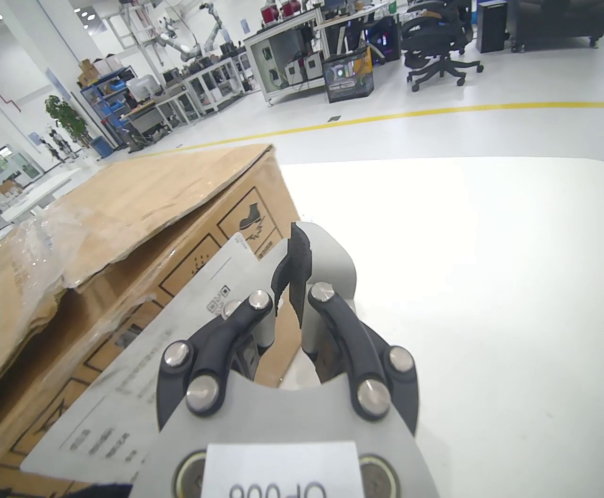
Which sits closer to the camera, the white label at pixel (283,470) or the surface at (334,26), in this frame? The white label at pixel (283,470).
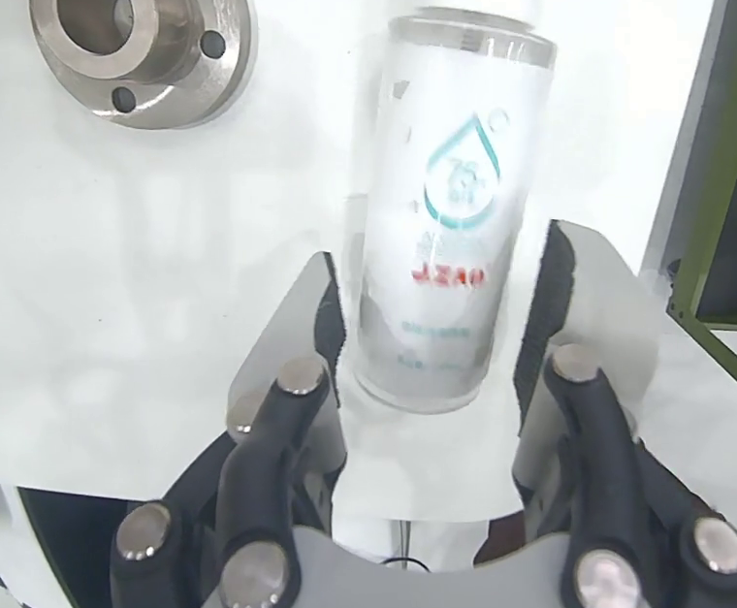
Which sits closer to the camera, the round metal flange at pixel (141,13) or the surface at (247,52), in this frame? The round metal flange at pixel (141,13).
